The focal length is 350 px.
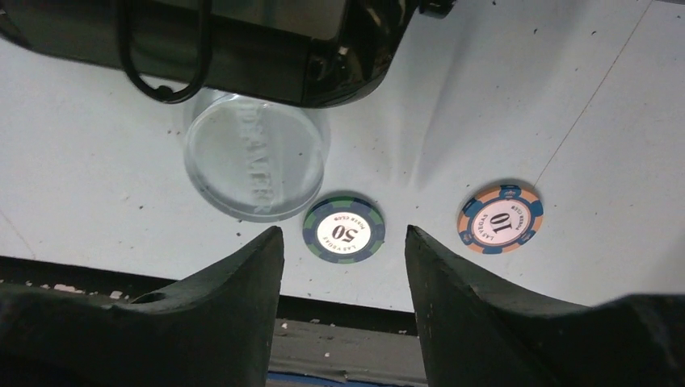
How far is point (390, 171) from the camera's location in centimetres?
15.5

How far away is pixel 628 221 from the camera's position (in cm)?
17.1

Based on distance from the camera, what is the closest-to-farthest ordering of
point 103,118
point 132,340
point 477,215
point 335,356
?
point 132,340 < point 103,118 < point 477,215 < point 335,356

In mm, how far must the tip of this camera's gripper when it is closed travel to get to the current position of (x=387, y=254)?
41

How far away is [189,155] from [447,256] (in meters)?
0.109

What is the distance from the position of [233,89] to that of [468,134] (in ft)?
0.309

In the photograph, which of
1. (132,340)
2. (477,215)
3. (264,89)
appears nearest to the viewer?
(132,340)

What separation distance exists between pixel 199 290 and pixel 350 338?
156 millimetres

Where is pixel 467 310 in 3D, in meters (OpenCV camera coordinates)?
(0.026, 0.025, 0.074)

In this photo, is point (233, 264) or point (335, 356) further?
point (335, 356)

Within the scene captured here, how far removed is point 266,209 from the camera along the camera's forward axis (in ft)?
0.516

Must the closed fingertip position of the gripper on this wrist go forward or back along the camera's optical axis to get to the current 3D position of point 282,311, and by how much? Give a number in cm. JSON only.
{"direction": "forward", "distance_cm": 5.5}

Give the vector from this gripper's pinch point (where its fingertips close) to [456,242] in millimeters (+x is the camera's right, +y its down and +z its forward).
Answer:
(57, 7, 28)

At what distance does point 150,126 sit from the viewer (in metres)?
0.142

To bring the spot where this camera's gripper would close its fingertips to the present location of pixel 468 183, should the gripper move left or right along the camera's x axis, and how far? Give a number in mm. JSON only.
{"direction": "right", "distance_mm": 57}

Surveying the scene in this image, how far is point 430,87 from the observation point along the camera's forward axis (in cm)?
13.5

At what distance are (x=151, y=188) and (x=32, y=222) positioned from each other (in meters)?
0.067

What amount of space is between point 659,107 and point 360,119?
12.1cm

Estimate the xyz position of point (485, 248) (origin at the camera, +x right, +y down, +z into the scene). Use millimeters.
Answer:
(71, 27, 176)

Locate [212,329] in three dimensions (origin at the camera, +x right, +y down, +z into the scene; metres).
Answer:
(-0.027, 0.027, 0.070)

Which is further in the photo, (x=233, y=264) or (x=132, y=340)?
(x=233, y=264)

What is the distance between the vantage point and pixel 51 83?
0.433 ft

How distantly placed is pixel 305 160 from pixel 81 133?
9.4 cm

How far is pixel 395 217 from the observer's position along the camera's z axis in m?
0.168

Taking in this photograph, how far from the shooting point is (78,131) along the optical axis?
143mm

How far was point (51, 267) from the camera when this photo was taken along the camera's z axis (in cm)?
18.5

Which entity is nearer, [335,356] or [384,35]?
[384,35]
